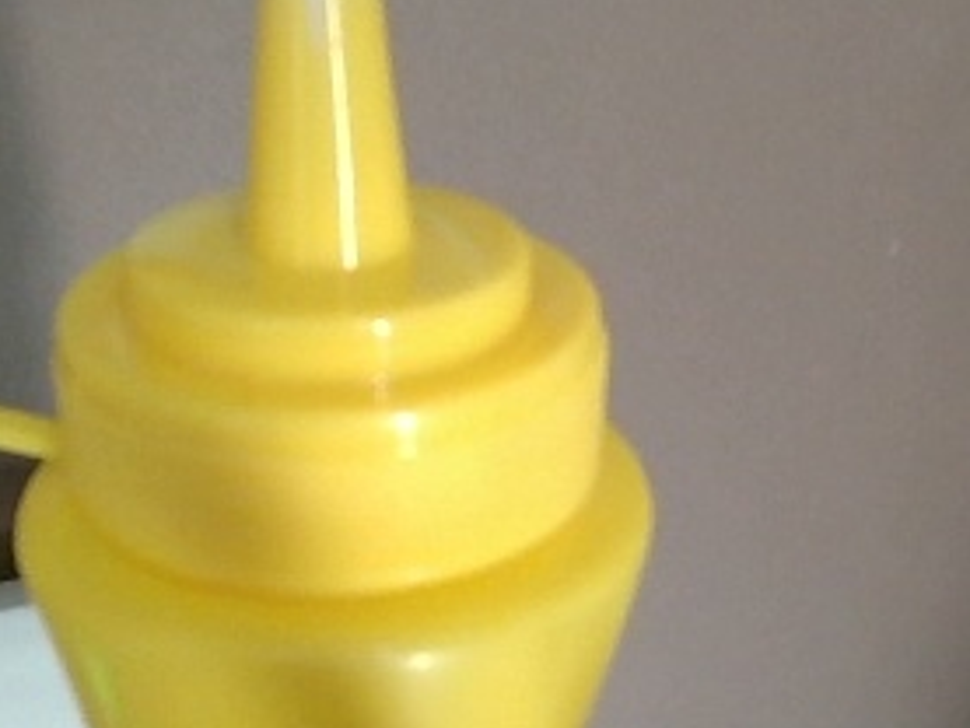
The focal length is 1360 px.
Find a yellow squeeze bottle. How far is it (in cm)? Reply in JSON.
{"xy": [337, 519], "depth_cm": 8.9}
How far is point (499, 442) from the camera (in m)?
0.09
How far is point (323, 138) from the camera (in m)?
0.09
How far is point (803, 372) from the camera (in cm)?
38.6
